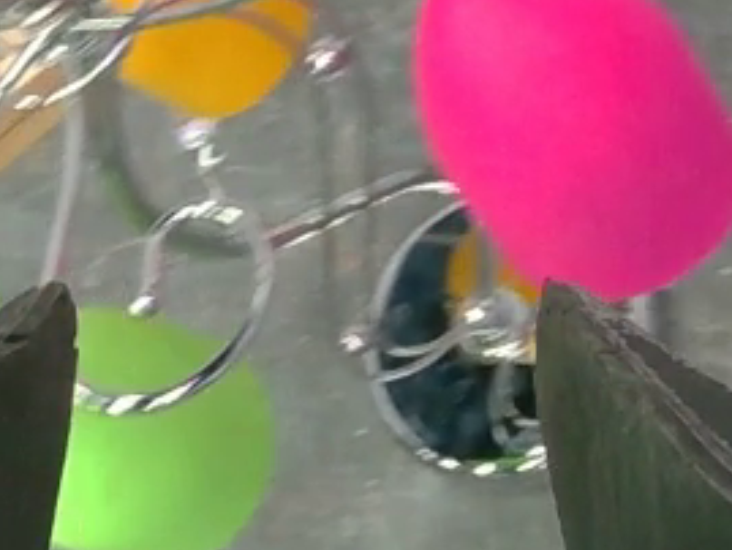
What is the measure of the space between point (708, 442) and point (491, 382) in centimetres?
45.7

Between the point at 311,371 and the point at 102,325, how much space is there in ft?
0.899

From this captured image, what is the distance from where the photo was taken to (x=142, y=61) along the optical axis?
433 mm

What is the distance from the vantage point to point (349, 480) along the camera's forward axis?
0.587 m

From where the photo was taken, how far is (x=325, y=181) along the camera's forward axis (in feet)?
2.140

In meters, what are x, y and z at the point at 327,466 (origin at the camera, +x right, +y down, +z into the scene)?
(-0.020, 0.094, 0.596)

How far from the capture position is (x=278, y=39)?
449 mm

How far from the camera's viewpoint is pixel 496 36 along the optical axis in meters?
0.295

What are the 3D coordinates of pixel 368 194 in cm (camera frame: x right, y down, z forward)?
(0.1, -4.4, 63.3)

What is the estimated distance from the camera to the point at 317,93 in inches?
26.60

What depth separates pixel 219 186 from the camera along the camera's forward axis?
68.1cm

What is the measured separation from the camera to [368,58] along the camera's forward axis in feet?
2.181

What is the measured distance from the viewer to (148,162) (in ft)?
2.379

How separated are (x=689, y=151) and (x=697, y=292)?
0.735ft

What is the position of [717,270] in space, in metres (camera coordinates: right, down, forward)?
(0.155, -0.003, 0.530)
